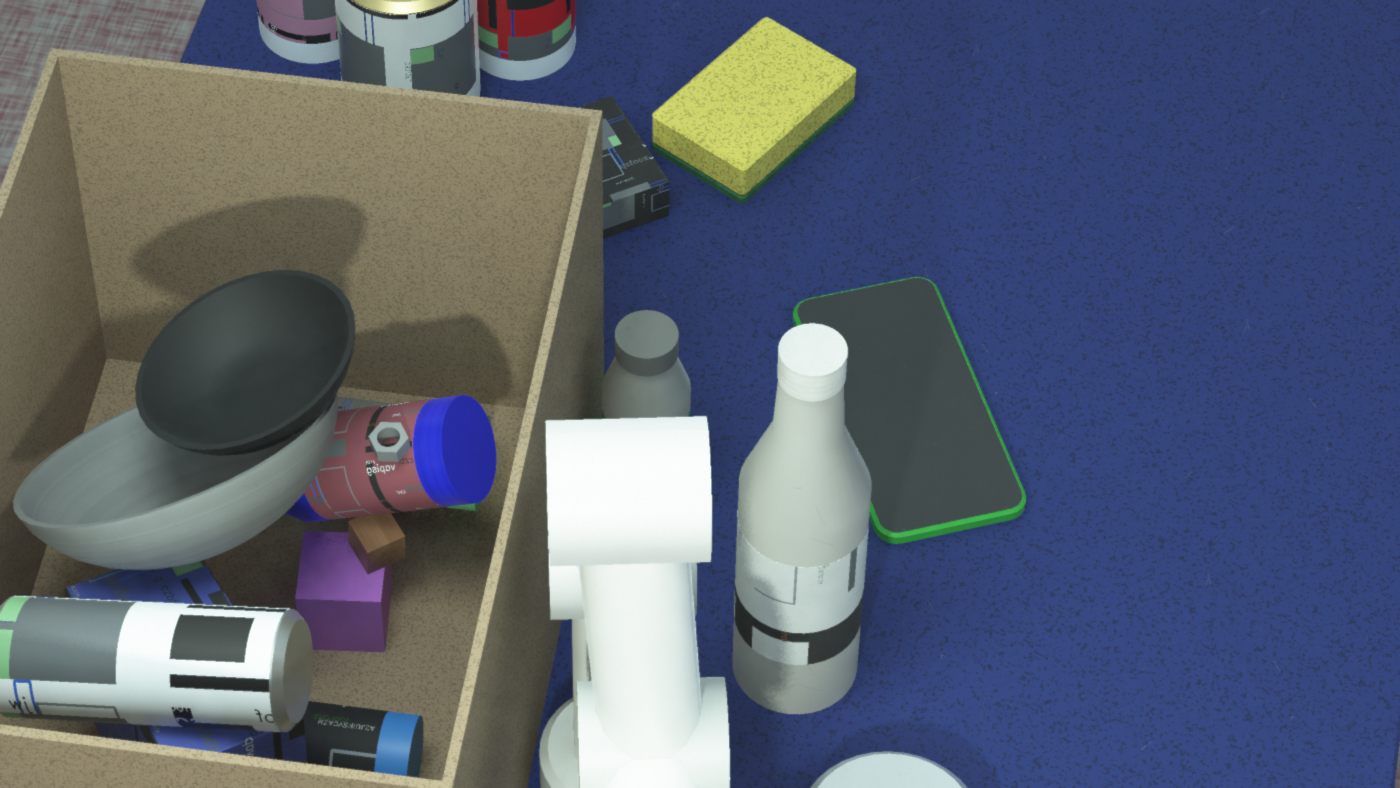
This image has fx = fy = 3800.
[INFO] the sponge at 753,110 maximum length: 0.10 m
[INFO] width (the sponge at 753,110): 0.07 m
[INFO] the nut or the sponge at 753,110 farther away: the sponge
